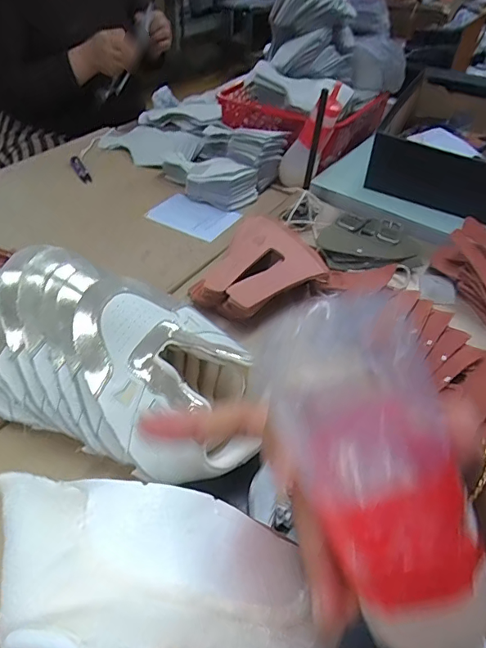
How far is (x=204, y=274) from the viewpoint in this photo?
0.690 m

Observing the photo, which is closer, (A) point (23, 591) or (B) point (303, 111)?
(A) point (23, 591)

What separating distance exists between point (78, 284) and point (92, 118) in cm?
82.2

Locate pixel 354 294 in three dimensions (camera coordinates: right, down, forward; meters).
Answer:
(0.167, -0.045, 0.696)

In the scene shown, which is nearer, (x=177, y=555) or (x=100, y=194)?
(x=177, y=555)

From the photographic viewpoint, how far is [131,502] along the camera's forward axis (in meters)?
0.189

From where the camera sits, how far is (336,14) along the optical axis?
0.840 meters

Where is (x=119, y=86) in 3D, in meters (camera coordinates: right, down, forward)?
(-0.275, -0.531, 1.038)

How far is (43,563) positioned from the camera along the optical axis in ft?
0.575

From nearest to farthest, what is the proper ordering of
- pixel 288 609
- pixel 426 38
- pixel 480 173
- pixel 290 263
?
pixel 288 609 → pixel 290 263 → pixel 480 173 → pixel 426 38

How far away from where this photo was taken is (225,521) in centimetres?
20.0

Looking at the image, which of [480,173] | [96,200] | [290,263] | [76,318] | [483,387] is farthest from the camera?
[96,200]

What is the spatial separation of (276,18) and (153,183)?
402 mm

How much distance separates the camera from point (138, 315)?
1.468ft

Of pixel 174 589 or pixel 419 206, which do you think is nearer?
pixel 174 589

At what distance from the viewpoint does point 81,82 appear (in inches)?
40.75

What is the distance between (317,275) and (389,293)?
11.9 centimetres

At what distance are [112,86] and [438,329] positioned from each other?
88.3 cm

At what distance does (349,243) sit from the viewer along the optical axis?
765mm

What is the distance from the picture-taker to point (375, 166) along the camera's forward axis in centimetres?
83.8

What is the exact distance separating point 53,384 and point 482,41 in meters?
1.621

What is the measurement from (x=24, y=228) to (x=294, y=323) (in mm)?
493

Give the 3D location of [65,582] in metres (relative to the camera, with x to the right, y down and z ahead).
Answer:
(-0.065, 0.095, 0.170)
